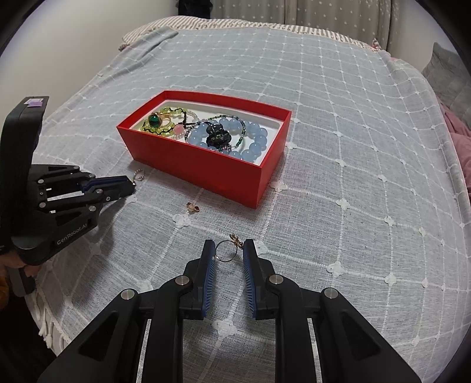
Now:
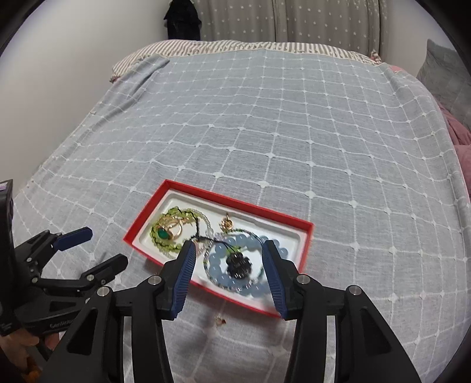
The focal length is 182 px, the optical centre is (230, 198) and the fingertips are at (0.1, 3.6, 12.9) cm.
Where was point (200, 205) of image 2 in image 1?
[190, 107]
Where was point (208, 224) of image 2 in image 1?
[195, 116]
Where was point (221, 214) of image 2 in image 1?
[208, 110]
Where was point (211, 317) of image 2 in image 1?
[184, 204]
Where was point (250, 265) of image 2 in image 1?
[229, 137]
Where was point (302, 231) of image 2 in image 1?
[281, 121]
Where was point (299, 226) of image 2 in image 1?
[279, 116]
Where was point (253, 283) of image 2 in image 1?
[231, 149]
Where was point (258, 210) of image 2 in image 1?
[243, 103]
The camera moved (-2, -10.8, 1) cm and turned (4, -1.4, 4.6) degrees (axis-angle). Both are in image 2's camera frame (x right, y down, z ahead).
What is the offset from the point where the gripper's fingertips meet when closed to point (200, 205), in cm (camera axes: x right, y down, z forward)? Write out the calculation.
Match in image 1: (190, 107)
Lens distortion: too large to triangulate
Estimated depth ≈ 20.8 cm
Right of the camera = (x − centre x) × depth / focal length = (200 − 230) × 20.8 / 182 = -3.4 cm
Down from the camera = (y − centre y) × depth / focal length = (205 − 198) × 20.8 / 182 = 0.8 cm
From the fingertips = (right, down, depth) − fingertips = (-3.4, 0.8, 20.8) − (0.1, 3.6, 12.9) = (-3.5, -2.8, 7.9) cm
If I closed now, would that point be between the fingertips? no
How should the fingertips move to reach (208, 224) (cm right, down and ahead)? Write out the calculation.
Match in image 1: (195, 116)
Lens distortion: too large to triangulate
Estimated depth ≈ 19.5 cm
Right of the camera = (x − centre x) × depth / focal length = (208 − 230) × 19.5 / 182 = -2.4 cm
Down from the camera = (y − centre y) × depth / focal length = (224 − 198) × 19.5 / 182 = 2.8 cm
From the fingertips = (right, down, depth) − fingertips = (-2.4, 2.8, 19.5) − (0.1, 3.6, 12.9) = (-2.5, -0.8, 6.6) cm
If I closed now, would that point be between the fingertips? no
